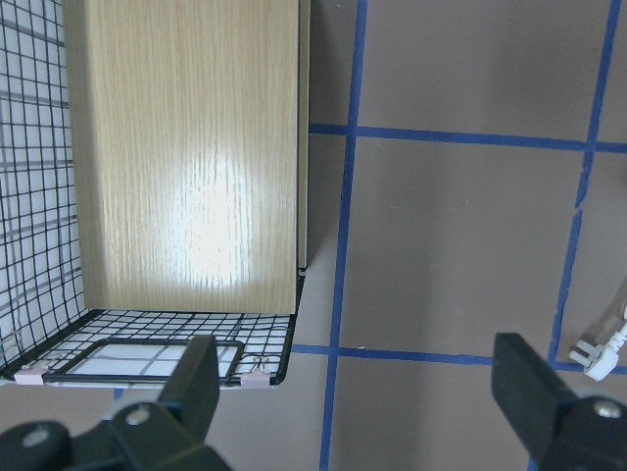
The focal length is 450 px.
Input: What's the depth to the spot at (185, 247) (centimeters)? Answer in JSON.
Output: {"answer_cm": 43.2}
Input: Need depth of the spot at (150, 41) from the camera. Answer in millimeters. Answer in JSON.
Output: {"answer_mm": 404}
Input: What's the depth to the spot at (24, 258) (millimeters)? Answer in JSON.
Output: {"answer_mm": 396}
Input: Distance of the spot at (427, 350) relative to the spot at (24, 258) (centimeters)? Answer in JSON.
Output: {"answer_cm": 40.2}
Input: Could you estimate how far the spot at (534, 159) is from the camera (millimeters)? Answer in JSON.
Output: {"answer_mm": 465}
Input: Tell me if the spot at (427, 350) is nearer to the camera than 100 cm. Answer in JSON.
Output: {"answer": true}
